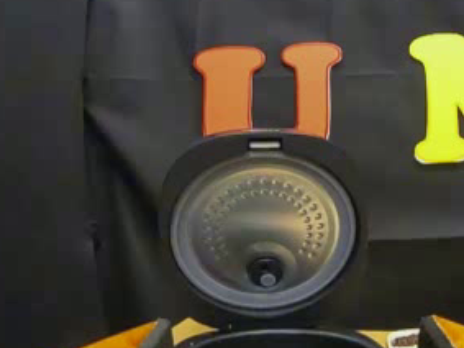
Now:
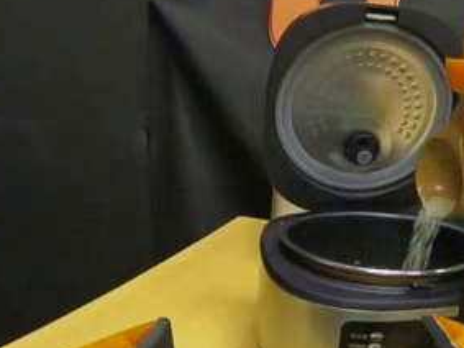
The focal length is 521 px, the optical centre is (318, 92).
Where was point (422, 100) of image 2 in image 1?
[323, 219]
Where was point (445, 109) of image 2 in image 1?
[348, 223]
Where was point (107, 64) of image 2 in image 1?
[47, 173]
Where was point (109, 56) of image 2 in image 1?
[48, 165]
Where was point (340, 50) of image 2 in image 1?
[228, 179]
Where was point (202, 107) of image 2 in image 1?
[145, 212]
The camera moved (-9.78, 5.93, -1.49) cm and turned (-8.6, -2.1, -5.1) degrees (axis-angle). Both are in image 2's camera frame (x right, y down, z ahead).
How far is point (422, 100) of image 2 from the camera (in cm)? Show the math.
Match in image 1: (323, 219)
Lens distortion: too large to triangulate
Depth ≈ 55.0 cm
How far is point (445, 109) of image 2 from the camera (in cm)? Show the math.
Match in image 1: (348, 223)
Lens distortion: too large to triangulate
Depth ≈ 54.6 cm
